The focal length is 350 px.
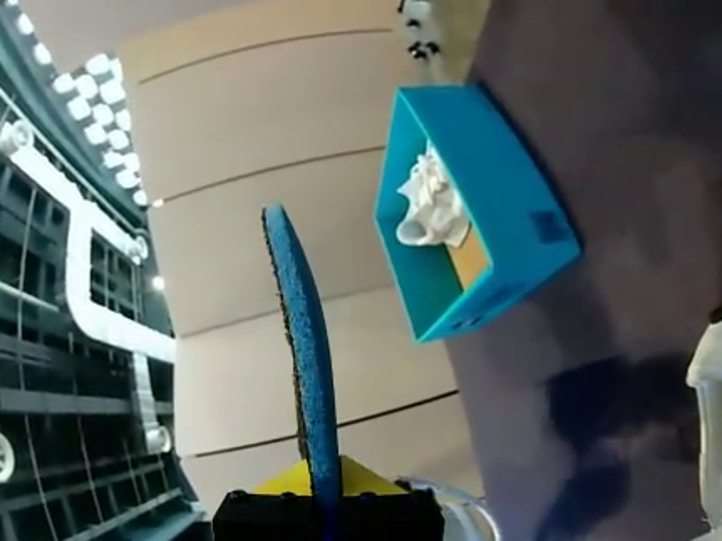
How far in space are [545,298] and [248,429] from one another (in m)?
1.434

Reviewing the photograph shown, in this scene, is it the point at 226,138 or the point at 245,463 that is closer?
the point at 245,463

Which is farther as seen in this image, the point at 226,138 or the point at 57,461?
the point at 57,461

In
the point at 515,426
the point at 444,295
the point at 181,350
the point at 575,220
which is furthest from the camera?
the point at 181,350

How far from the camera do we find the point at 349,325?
6.060 ft

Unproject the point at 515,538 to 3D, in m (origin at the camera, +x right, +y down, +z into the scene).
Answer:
(0.383, 0.597, 0.588)

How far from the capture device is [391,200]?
0.717m

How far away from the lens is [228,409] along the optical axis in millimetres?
1511

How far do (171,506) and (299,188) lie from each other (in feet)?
25.570

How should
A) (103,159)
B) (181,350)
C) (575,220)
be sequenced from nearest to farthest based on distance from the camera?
(575,220) < (181,350) < (103,159)

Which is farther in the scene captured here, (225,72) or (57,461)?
(57,461)

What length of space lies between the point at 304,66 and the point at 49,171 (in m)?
5.198

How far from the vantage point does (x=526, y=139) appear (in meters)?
0.427

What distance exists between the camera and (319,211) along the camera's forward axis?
1.964 meters

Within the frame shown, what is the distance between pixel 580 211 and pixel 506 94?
0.199 m

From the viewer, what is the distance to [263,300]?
190.2 centimetres

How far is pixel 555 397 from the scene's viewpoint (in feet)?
1.522

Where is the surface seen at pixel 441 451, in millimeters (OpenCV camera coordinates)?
(412, 865, 1532)

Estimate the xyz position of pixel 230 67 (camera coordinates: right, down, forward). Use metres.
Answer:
(-0.728, -1.246, 1.758)

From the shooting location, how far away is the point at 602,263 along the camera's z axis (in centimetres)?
34.5

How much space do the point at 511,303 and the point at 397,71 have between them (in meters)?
1.974

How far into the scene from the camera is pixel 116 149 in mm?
4958

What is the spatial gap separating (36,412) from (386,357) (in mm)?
5909
